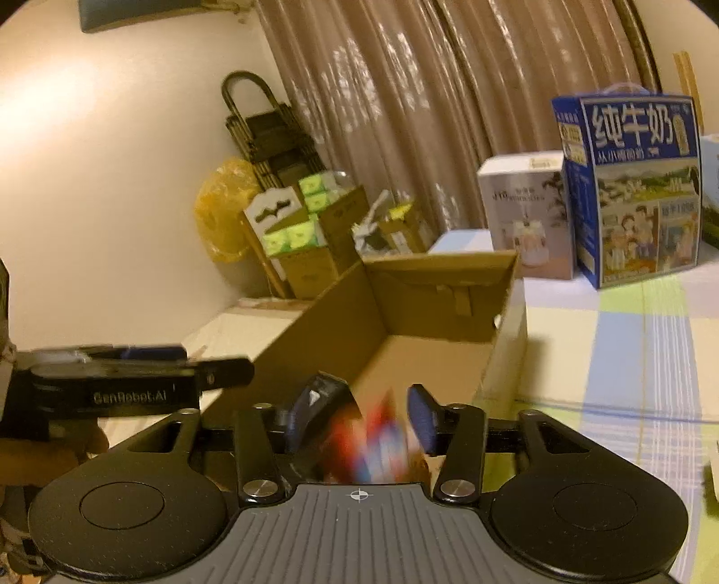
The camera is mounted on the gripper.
How much farther from the viewer is the point at x=296, y=45 than the point at x=539, y=396 (centimeters)? Leave out the unit.
114
If I'm looking through this camera, how far away is the point at x=396, y=118 (centimeters)? Leave out the unit.
148
I want to know how far the point at x=152, y=116 is from the point at x=296, y=45. Report lengths in centimeters. Leave out the unit.
90
